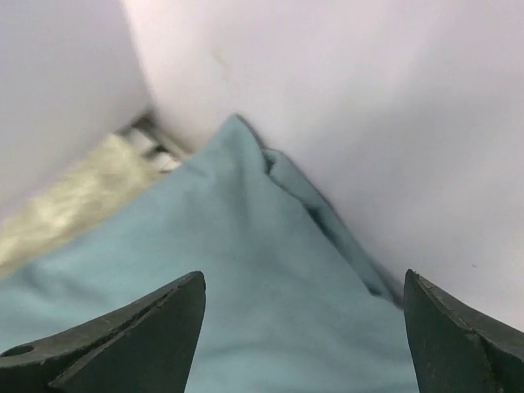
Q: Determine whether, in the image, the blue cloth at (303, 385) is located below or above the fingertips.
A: below
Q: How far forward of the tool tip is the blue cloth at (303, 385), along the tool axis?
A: 0.6 cm
